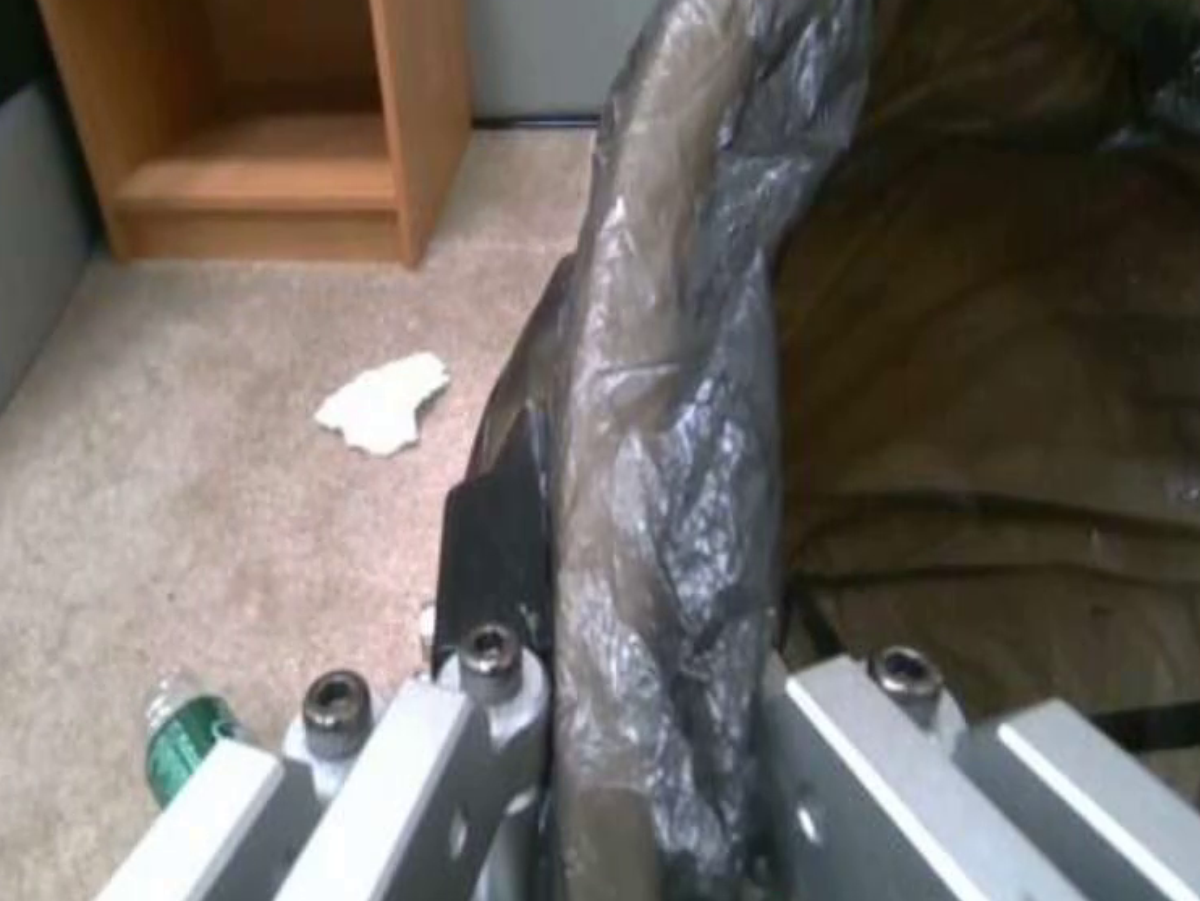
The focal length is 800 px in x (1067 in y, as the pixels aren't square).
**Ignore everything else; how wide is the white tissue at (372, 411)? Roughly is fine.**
Best guess: 8 cm.

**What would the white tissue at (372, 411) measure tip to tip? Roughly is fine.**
It's about 11 cm long.

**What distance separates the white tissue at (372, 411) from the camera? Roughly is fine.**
That's 75 cm.

